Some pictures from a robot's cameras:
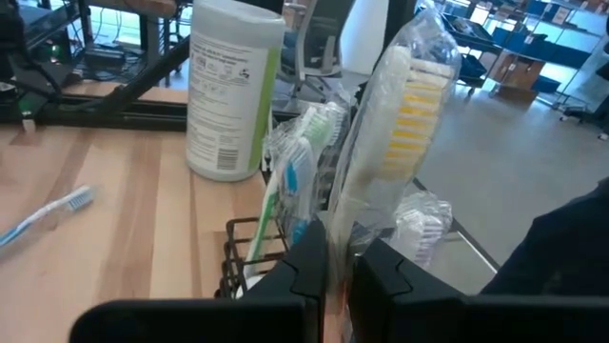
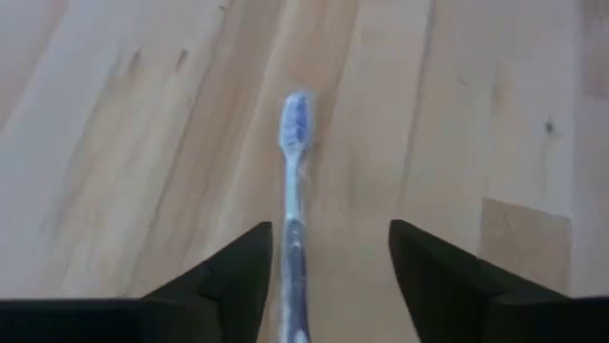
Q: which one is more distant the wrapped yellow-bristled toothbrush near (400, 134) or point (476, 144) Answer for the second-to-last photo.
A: Point (476, 144) lies farther out.
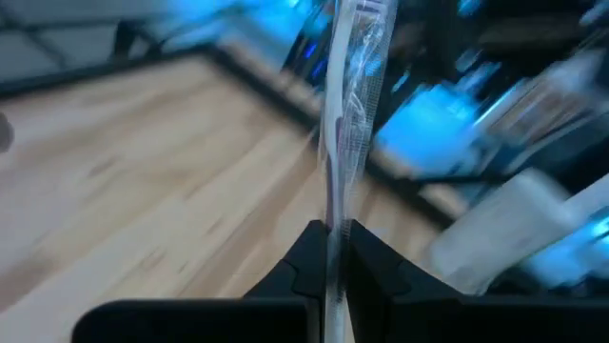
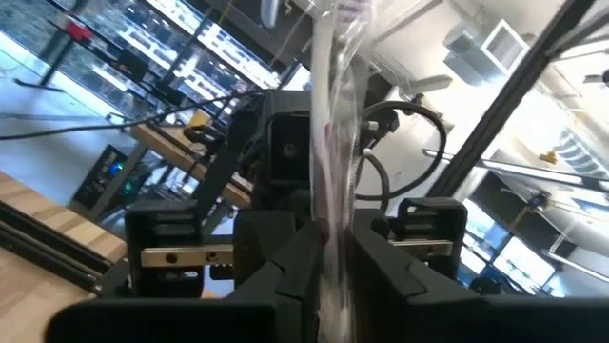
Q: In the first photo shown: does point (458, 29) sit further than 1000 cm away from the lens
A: No.
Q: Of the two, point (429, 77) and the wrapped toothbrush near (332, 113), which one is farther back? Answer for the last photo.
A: Point (429, 77), by depth.
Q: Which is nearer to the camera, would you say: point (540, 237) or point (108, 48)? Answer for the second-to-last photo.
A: The closer one is point (540, 237).
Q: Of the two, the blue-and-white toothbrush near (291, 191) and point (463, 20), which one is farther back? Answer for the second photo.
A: Point (463, 20) is the farther one.
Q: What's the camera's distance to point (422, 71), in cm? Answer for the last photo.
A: The camera is 418 cm from point (422, 71).
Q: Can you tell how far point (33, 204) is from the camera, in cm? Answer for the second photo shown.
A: 16 cm, roughly.
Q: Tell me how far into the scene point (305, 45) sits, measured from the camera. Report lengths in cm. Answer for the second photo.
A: Approximately 18 cm.
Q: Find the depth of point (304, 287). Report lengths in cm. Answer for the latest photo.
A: I'd say 6 cm.
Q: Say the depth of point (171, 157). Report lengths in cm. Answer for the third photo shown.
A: Approximately 45 cm.
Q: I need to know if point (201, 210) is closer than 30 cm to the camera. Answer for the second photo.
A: Yes.
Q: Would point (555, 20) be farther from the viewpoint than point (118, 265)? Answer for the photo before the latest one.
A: No.
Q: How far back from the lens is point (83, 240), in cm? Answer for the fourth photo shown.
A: Point (83, 240) sits about 61 cm away.
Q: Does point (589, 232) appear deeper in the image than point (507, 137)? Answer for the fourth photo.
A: Yes.
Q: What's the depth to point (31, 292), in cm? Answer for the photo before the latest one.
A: Roughly 27 cm.
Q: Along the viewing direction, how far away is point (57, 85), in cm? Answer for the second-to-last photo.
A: I'd estimate 43 cm.
